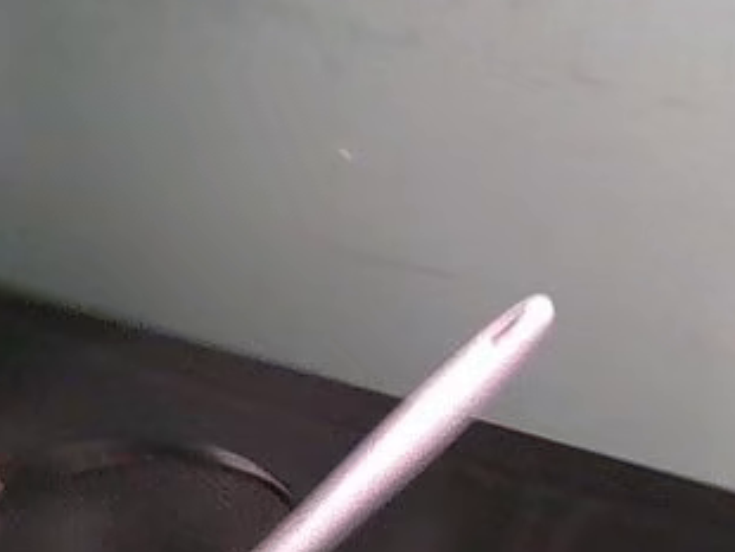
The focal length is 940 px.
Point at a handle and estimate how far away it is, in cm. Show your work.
Location: (442, 408)
Edge pixels: (344, 463), (383, 503)
Size in the image = √((383 − 344)² + (503 − 463)²) = 56 px
Actual size ≈ 1.3 cm
Depth = focal length × actual size ÷ size in the image = 940 × 1.3 ÷ 56 = 21.8 cm
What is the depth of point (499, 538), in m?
0.410
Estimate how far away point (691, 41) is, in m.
0.679
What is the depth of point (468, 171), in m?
0.767
